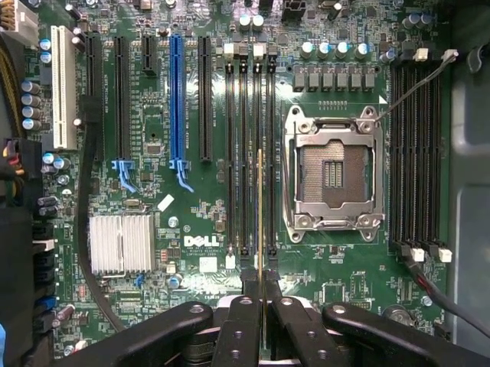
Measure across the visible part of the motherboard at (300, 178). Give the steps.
Actual size: about 31.0 cm
Endpoints: (43, 178), (447, 178)
Size in the image = 447 - 43 = 404 px
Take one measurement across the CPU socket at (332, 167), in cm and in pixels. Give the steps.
Actual size: about 8.4 cm
Endpoints: (332, 116), (333, 230)
Size in the image = sqrt((333 - 332)^2 + (230 - 116)^2) = 114 px
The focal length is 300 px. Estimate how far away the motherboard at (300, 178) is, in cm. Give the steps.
Depth = focal length * actual size / size in the image = 300 * 31.0 / 404 = 23.0 cm
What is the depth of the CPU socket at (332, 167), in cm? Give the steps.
Depth = focal length * actual size / size in the image = 300 * 8.4 / 114 = 22.1 cm
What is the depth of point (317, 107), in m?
0.23
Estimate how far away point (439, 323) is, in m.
0.24
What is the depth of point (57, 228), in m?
0.23
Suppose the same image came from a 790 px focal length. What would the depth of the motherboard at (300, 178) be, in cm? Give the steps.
Depth = focal length * actual size / size in the image = 790 * 31.0 / 404 = 60.6 cm
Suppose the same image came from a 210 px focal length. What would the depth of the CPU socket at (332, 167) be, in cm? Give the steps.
Depth = focal length * actual size / size in the image = 210 * 8.4 / 114 = 15.5 cm
